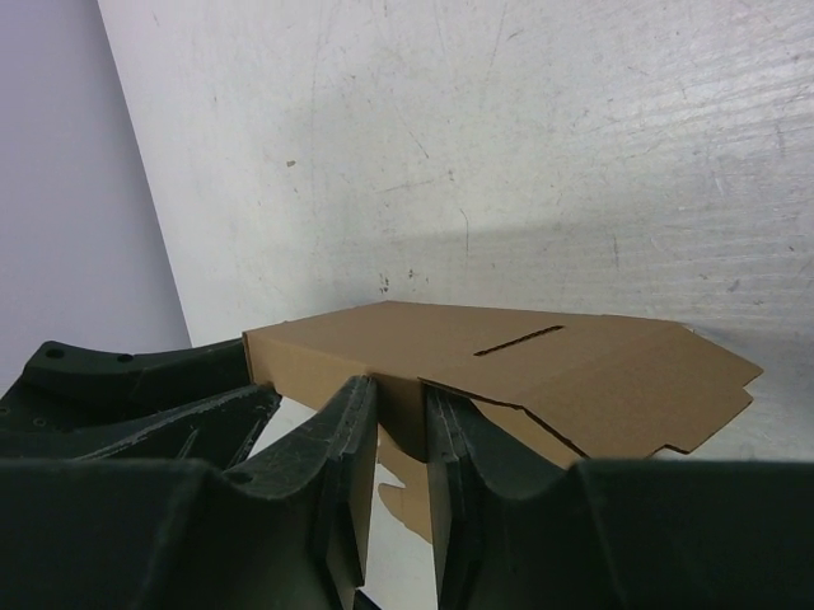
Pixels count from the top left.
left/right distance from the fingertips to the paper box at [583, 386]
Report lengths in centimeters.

Lining my fingers up with the paper box takes a sideways move of 4.6 centimetres to the right.

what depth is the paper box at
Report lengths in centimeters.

The paper box sits 12.1 centimetres from the camera.

